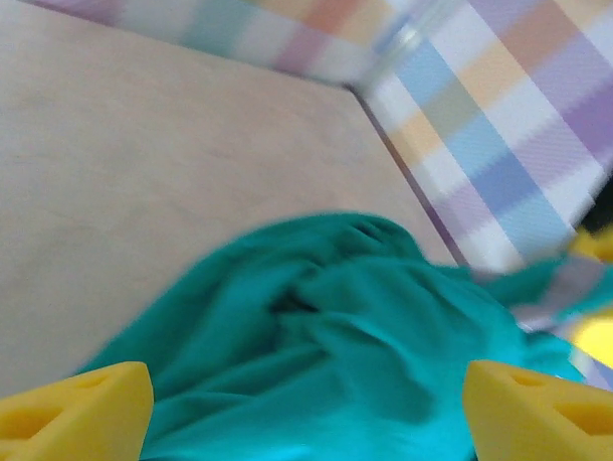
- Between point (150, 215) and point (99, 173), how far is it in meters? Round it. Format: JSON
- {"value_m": 0.06}
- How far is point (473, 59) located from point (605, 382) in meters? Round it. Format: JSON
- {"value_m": 0.59}
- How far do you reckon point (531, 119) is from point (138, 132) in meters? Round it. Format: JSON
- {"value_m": 0.62}
